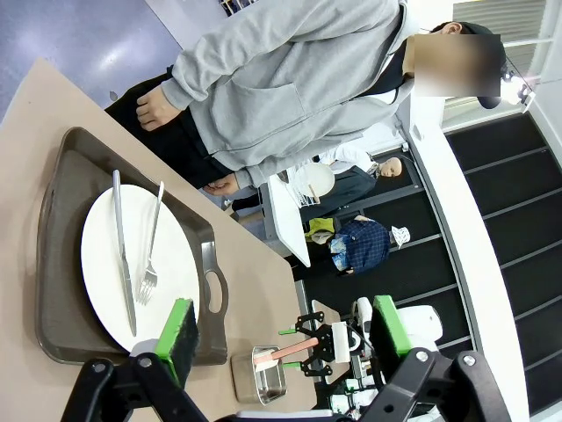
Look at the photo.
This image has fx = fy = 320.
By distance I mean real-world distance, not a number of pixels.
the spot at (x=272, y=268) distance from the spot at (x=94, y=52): 169 centimeters
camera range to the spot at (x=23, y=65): 102 centimeters
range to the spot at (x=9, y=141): 26 centimeters
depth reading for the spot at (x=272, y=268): 107 centimeters
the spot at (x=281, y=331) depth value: 93 centimeters
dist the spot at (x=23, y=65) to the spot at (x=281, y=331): 160 centimeters
